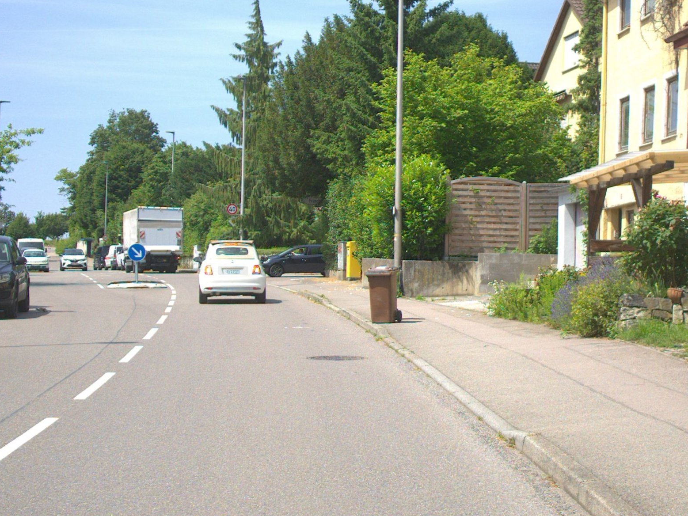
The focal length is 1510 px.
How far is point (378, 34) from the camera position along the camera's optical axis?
5269 centimetres

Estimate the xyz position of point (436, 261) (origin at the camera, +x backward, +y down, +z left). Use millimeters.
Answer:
(-36403, 76, -2233)

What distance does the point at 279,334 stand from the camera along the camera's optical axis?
2402 cm

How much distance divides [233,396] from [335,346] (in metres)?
7.09

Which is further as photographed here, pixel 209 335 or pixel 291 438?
pixel 209 335

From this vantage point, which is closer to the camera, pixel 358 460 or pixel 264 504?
pixel 264 504

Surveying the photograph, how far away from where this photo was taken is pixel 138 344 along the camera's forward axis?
21.7 metres

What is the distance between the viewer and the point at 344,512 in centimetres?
858

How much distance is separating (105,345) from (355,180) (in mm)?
29278

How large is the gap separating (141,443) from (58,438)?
780mm

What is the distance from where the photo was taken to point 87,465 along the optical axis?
399 inches

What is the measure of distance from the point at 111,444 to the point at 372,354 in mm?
9027

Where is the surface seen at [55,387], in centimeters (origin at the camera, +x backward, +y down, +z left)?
(-1575, 134, 300)

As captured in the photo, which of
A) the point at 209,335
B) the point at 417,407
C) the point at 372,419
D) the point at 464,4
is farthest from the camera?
the point at 464,4

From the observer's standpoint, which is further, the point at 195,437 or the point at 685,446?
the point at 195,437

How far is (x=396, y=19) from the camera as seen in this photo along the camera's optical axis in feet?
171

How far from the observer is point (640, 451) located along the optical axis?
987 centimetres

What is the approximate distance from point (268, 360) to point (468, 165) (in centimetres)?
2371

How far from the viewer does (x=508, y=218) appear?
37.0 m

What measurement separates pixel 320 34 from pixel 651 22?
26.2 meters

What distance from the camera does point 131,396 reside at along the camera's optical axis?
48.7 feet

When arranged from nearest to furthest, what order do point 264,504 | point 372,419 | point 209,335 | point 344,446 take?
point 264,504, point 344,446, point 372,419, point 209,335

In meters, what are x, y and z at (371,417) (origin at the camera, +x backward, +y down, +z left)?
(-12.93, 1.35, -0.24)
